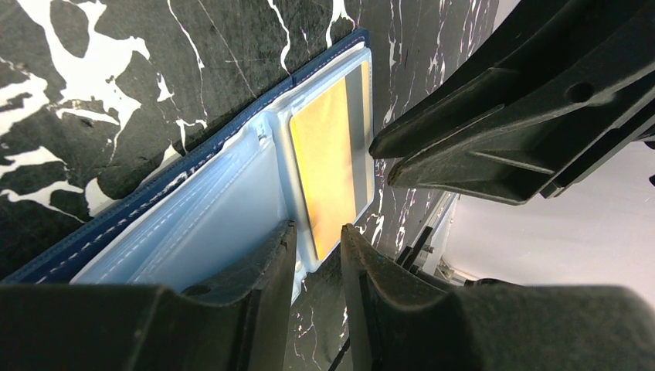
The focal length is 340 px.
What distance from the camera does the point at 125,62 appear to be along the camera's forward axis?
0.243 feet

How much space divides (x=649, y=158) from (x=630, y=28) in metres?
0.464

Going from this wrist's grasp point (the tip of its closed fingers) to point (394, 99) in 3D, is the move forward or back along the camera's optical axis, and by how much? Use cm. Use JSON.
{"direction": "forward", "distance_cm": 7.0}

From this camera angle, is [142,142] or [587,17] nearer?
[142,142]

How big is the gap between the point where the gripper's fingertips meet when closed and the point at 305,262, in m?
0.022

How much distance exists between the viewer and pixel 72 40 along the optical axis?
0.065 m

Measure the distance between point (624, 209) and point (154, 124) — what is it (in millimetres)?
651

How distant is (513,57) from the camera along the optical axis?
0.504 feet

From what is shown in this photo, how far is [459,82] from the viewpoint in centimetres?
16.0

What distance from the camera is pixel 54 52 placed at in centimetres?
6.3

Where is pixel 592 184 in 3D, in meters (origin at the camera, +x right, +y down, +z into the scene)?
(0.415, -0.007, 0.504)

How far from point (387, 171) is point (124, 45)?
0.202m

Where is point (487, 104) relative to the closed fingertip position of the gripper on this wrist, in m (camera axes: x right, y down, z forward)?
(0.088, -0.061, 0.021)

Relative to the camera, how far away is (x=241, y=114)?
0.349 ft

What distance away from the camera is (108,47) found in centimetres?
7.1

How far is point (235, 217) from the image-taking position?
112 mm

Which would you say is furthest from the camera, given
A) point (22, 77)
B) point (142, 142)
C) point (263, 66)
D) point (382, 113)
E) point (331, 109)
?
point (382, 113)

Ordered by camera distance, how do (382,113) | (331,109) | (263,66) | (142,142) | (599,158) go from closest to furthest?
1. (142,142)
2. (263,66)
3. (331,109)
4. (599,158)
5. (382,113)

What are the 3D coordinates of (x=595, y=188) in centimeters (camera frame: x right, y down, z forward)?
(42.0, 0.0, 50.5)

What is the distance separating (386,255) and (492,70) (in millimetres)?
218

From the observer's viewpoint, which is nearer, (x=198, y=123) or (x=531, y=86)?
(x=198, y=123)

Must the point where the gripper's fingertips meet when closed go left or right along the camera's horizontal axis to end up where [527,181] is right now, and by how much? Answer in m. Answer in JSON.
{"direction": "right", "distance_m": 0.106}

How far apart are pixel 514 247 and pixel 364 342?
678 millimetres

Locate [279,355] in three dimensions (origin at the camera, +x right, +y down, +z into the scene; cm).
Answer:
(-1.4, 5.5, 10.9)

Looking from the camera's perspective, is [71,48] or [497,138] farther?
[497,138]

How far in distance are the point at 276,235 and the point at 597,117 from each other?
140 mm

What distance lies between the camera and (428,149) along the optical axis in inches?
5.62
